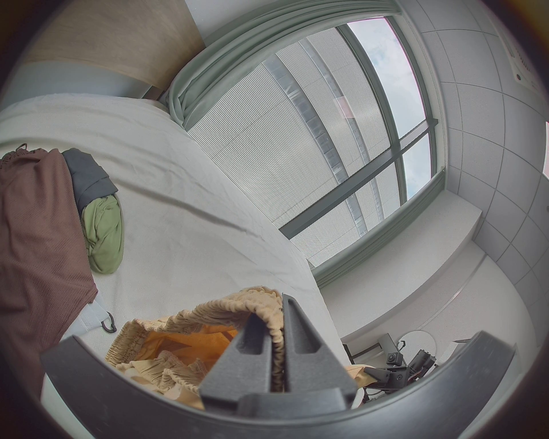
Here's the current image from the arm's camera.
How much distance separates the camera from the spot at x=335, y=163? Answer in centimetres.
132.2 centimetres from the camera.
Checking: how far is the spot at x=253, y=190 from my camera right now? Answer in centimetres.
Its depth is about 129.8 centimetres.
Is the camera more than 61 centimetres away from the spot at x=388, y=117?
Yes
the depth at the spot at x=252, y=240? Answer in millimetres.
748 millimetres.
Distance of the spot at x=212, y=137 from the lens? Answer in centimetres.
Around 98.5 centimetres.
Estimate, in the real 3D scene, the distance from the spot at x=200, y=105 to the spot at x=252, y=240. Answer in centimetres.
~93.6 centimetres
